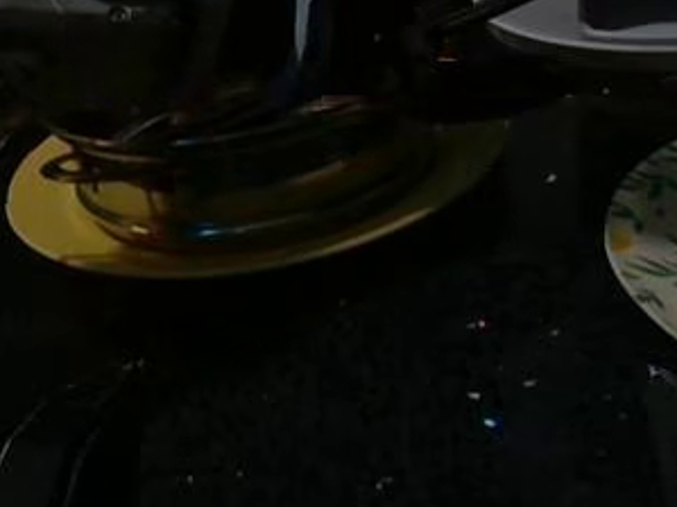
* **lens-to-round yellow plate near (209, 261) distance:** 32 cm
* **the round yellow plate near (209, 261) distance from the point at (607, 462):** 15 cm
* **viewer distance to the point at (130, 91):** 27 cm
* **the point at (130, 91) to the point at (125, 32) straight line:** 2 cm
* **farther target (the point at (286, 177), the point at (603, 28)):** the point at (603, 28)
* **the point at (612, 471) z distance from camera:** 23 cm
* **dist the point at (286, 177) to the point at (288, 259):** 3 cm
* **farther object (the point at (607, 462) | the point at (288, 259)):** the point at (288, 259)
